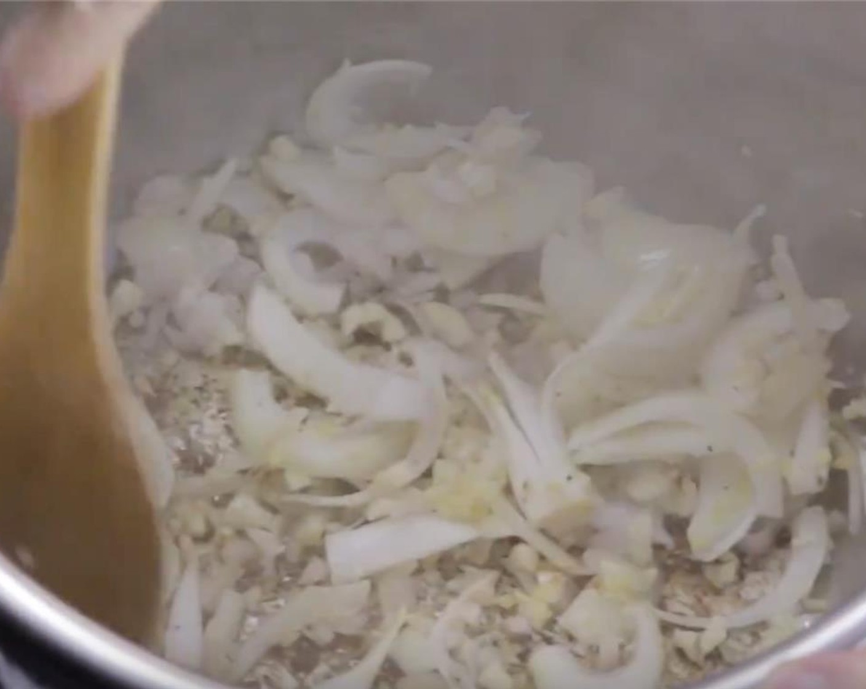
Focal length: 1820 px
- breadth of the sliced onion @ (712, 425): 13 mm
